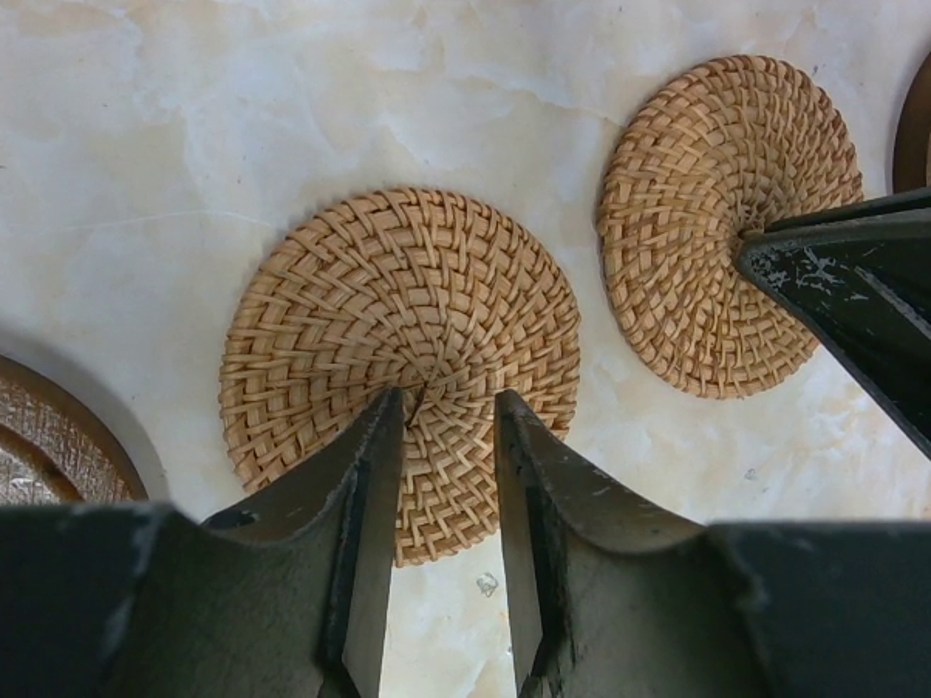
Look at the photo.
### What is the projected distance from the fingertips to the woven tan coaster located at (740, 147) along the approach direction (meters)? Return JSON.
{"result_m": 0.077}

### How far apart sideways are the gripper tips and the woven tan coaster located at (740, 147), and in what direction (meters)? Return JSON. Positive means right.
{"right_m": 0.087}

